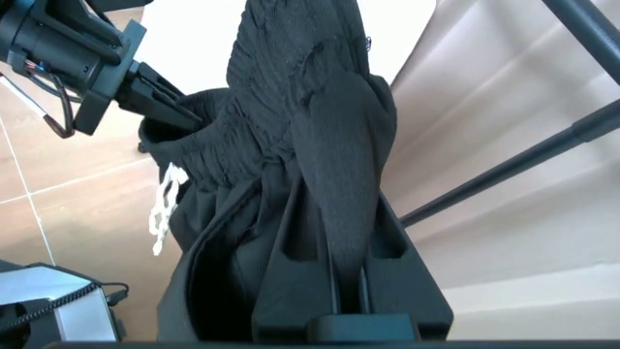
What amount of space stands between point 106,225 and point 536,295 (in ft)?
4.079

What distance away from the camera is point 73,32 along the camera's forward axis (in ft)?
0.759

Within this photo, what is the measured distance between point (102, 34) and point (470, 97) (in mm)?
608

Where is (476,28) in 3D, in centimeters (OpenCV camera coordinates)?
(27.6, -24.4, 51.8)

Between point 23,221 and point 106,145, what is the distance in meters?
0.363

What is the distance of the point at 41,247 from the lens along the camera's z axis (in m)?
0.963

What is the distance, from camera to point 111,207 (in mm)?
1105

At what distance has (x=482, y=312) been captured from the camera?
0.712 metres

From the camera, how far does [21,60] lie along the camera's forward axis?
0.742 feet

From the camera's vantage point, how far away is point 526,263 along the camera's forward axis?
1.938 feet

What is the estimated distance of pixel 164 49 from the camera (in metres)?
0.533

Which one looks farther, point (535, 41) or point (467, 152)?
point (467, 152)

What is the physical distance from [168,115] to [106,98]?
0.049m

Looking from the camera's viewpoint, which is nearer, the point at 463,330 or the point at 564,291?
the point at 564,291

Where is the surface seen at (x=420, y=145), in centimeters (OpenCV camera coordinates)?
(26.8, -6.9, 76.1)

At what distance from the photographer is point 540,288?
58.5 cm

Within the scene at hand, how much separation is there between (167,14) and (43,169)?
949mm

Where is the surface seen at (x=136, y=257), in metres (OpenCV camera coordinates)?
(-0.606, 0.288, 1.068)

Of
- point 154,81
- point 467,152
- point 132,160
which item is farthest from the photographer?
point 132,160

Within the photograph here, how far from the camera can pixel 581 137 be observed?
0.296 metres

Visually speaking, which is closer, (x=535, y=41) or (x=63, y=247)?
(x=535, y=41)

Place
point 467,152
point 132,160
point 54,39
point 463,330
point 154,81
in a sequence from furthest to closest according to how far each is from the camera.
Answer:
point 132,160, point 463,330, point 467,152, point 154,81, point 54,39

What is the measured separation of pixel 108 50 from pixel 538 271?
72.5 cm
